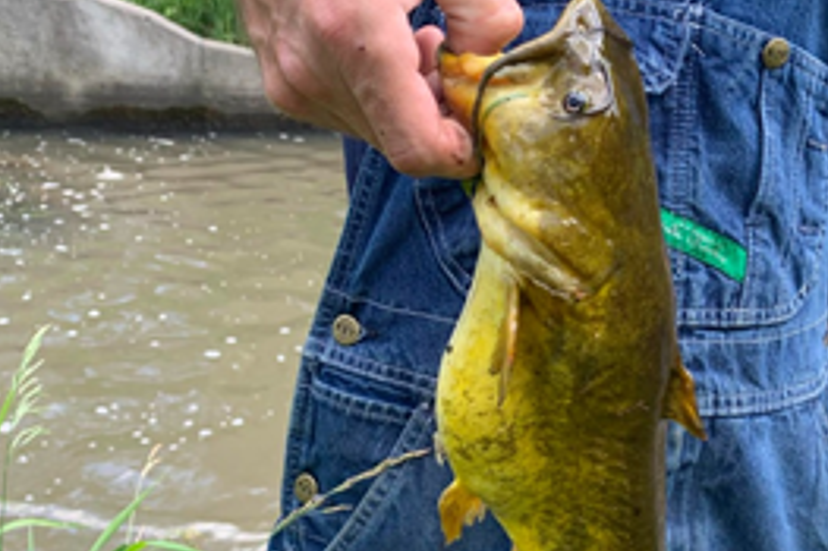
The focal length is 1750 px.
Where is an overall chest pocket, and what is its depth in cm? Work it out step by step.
Position in the image: (754, 177)
Edge pixels: (741, 325), (763, 33)
Size in pixels = sqrt((763 - 741)**2 + (325 - 33)**2) = 293 px
True size ~ 15.5 cm
Depth = focal length * true size / size in pixels = 1750 * 15.5 / 293 = 92.6 cm
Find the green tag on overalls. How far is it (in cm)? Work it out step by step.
Position in the image: (706, 247)
Edge pixels: (662, 221), (747, 269)
Size in pixels = sqrt((747 - 662)**2 + (269 - 221)**2) = 98 px
True size ~ 5.1 cm
Depth = focal length * true size / size in pixels = 1750 * 5.1 / 98 = 91.1 cm
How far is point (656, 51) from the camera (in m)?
0.89
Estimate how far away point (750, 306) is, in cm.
93.1
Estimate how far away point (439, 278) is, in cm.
89.1
